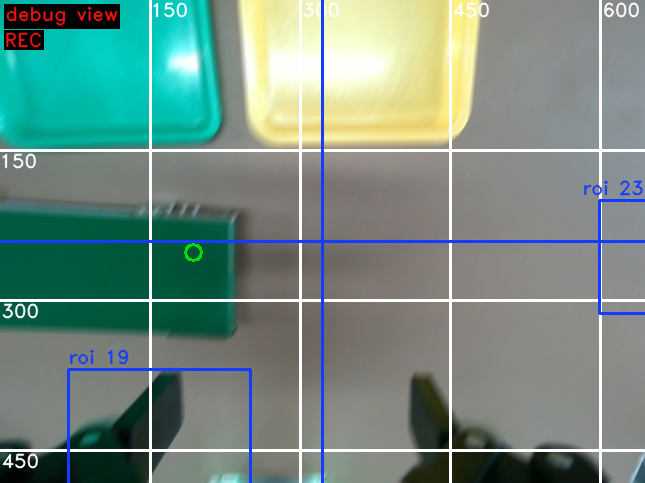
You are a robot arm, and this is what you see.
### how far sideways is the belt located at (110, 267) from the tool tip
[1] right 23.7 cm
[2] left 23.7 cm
[2]

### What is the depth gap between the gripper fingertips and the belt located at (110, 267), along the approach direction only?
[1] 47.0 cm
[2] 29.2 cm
[2]

